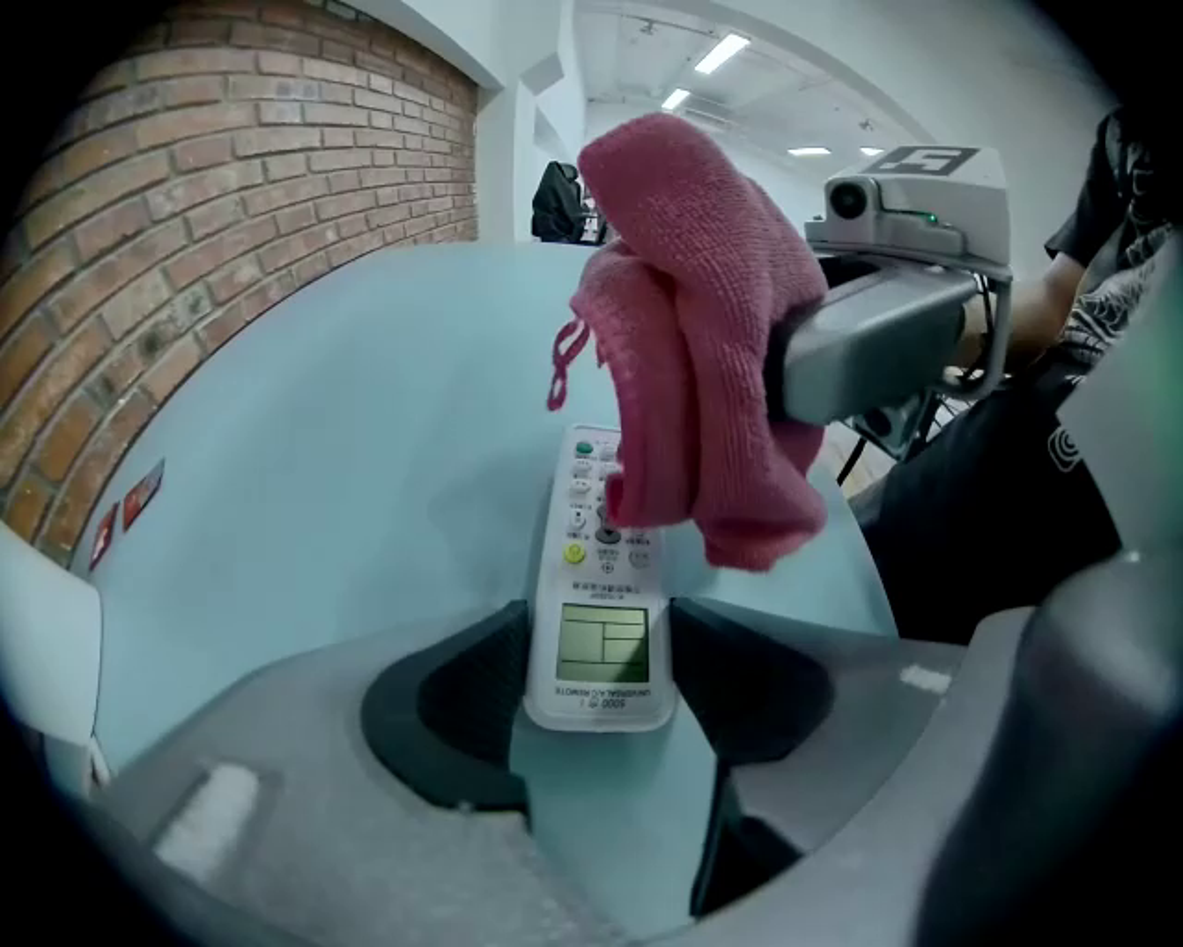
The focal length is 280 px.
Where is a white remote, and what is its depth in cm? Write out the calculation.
Pixel: (594, 553)
Opposite edges: (536, 575), (661, 582)
Span in pixels = sqrt((661 - 536)^2 + (582 - 575)^2) = 125 px
Physical span ≈ 3.6 cm
Depth = focal length * physical span / span in pixels = 280 * 3.6 / 125 = 8.1 cm
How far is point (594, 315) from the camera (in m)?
0.074
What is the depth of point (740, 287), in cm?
6.0
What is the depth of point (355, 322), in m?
0.241
